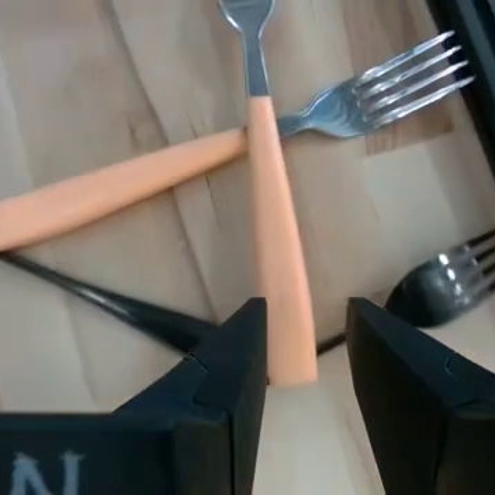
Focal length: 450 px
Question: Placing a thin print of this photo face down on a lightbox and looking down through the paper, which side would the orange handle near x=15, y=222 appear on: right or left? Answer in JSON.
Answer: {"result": "right"}

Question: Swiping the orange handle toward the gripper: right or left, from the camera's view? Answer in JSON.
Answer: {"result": "right"}

